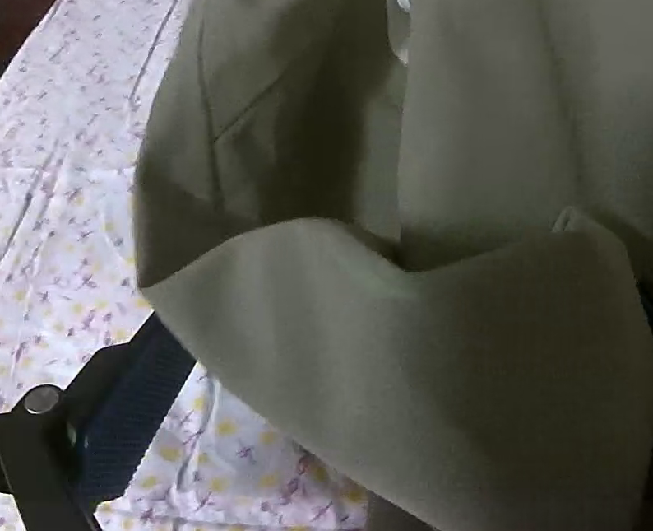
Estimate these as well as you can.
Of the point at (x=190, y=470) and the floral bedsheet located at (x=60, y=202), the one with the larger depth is the floral bedsheet located at (x=60, y=202).
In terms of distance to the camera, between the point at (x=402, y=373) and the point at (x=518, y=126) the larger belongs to the point at (x=518, y=126).
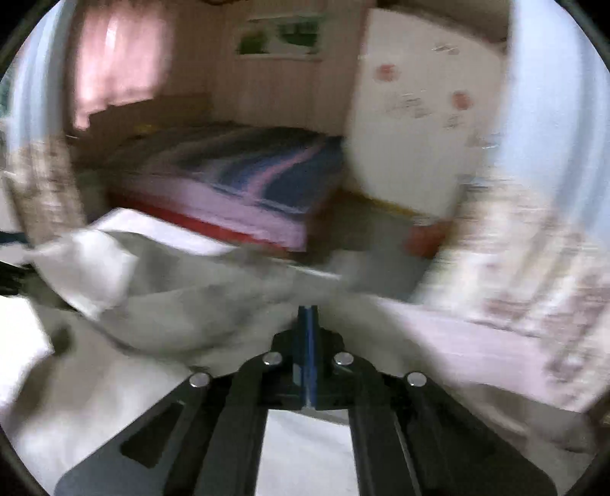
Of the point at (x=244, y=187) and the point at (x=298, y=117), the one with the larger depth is the point at (x=298, y=117).
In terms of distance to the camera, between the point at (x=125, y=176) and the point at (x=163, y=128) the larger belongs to the point at (x=163, y=128).
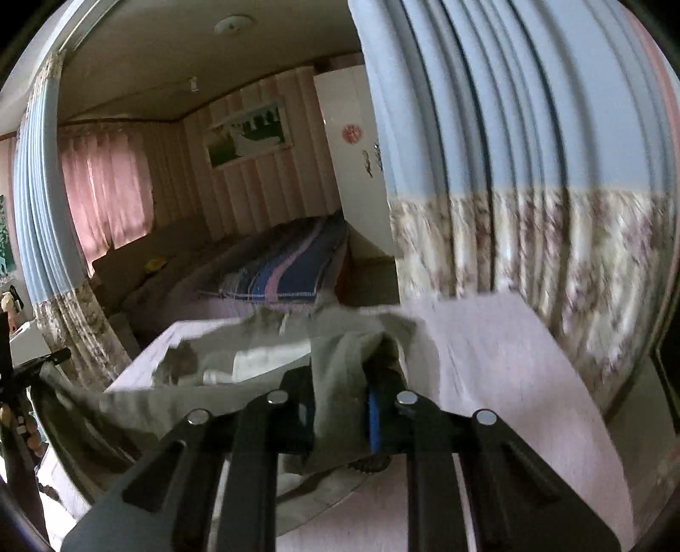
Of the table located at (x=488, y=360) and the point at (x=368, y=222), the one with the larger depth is the point at (x=368, y=222).
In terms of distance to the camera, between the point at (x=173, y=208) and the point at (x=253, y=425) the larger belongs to the point at (x=173, y=208).
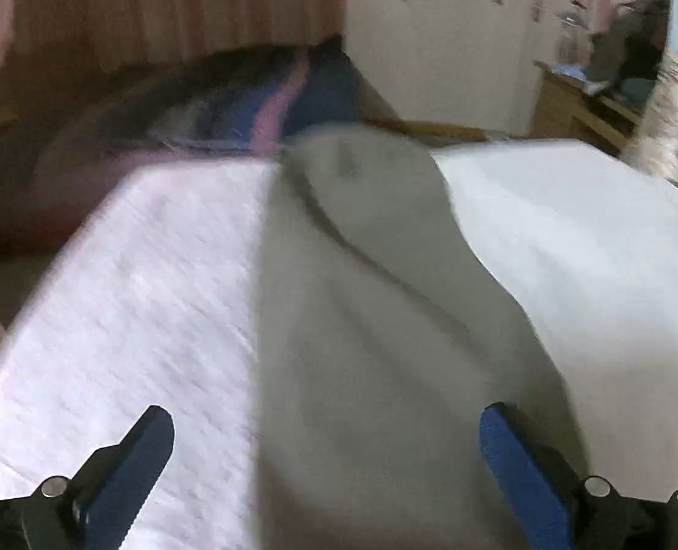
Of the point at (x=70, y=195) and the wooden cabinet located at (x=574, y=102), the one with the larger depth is the wooden cabinet located at (x=574, y=102).
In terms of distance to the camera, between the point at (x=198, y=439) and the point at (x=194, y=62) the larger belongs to the point at (x=194, y=62).
